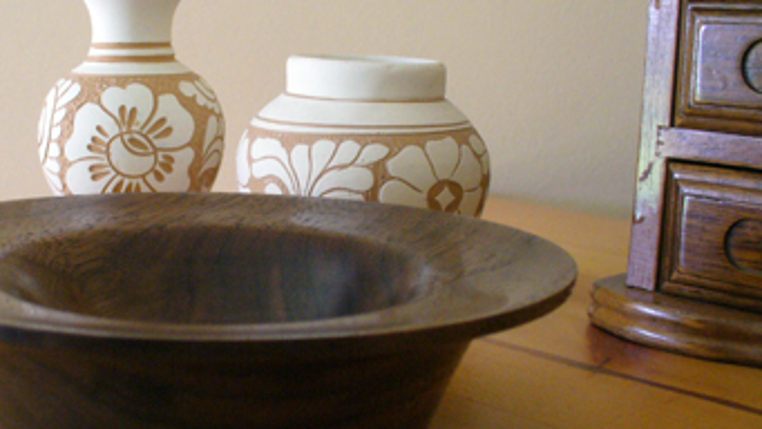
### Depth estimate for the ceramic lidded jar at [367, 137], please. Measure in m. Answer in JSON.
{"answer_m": 0.570}

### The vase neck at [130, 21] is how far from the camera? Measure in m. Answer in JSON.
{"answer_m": 0.636}

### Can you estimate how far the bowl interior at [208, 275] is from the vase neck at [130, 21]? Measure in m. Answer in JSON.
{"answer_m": 0.183}

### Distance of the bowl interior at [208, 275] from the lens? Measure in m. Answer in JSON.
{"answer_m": 0.488}

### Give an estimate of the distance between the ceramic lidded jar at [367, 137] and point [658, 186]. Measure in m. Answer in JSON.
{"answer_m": 0.107}

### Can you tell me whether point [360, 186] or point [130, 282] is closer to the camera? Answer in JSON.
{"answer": "point [130, 282]"}

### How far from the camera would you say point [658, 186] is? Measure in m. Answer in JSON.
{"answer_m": 0.555}

